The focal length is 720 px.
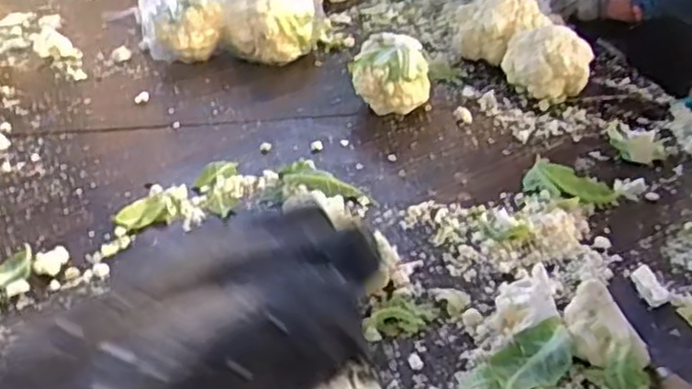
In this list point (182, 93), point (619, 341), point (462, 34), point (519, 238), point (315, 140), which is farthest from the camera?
point (462, 34)

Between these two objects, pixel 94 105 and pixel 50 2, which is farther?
pixel 50 2

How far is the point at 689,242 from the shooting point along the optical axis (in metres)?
1.108

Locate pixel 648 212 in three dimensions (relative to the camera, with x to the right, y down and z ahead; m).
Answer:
(0.491, 0.029, 1.164)

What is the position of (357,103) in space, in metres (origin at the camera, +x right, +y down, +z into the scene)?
(0.023, -0.180, 1.415)

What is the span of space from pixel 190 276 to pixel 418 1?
123.0cm

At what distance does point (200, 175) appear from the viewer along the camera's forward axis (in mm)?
1165

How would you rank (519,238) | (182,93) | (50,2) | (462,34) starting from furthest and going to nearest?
(50,2)
(462,34)
(182,93)
(519,238)

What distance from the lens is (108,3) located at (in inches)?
74.27

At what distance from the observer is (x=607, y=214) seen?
3.816 ft

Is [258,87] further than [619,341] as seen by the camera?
Yes

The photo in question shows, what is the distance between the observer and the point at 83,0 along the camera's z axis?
6.279ft

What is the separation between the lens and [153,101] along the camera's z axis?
1.427 metres

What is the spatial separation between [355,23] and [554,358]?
117.6 cm

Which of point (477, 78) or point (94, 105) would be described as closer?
point (94, 105)

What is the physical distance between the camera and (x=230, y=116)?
137.4cm

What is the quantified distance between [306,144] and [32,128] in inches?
19.70

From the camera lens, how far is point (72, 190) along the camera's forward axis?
1.144 meters

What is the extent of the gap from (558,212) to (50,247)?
0.757m

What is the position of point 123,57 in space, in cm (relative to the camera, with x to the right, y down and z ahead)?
(-49.0, -30.2, 157.9)

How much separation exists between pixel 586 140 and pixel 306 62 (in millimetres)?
627

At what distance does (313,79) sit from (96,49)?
0.500m

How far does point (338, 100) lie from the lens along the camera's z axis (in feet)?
4.730
